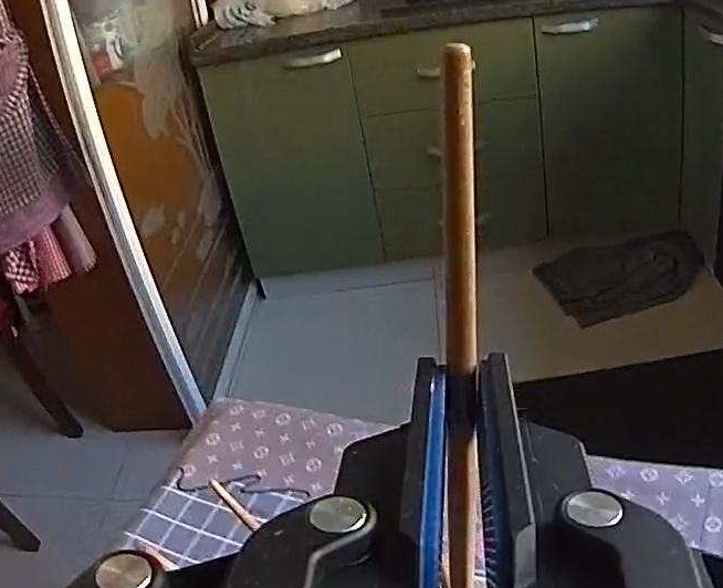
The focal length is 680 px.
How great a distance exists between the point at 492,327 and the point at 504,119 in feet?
1.802

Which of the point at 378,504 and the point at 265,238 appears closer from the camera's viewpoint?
the point at 378,504

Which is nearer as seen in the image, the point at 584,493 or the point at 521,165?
the point at 584,493

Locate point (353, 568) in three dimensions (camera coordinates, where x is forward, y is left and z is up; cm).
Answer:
(8.0, 0.2, -3.4)

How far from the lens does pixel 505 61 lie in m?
1.606

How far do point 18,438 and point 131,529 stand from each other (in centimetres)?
146.4

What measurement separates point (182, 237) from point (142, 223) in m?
0.221

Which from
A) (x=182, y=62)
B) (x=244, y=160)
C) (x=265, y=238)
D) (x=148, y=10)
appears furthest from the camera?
(x=265, y=238)

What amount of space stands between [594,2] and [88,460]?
1.724 metres

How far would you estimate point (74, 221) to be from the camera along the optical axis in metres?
1.323

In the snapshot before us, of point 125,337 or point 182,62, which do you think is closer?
point 125,337

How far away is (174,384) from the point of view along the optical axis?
1.493m

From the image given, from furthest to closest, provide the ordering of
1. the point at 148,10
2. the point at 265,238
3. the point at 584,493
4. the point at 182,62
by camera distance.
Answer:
the point at 265,238, the point at 182,62, the point at 148,10, the point at 584,493

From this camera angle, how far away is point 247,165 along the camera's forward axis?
1832 millimetres

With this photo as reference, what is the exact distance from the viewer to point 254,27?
1.757 meters

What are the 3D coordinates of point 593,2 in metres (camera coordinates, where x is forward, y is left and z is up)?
(1.500, -0.563, 0.715)

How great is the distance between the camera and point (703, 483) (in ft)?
1.461

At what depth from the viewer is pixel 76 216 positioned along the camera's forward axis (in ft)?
4.338

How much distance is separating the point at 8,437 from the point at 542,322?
153.2 cm

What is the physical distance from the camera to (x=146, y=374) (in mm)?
1546

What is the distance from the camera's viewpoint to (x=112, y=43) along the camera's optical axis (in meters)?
1.288

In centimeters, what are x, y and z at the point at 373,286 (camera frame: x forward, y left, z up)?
(205.0, -3.5, 2.1)

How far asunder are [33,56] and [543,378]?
1310mm
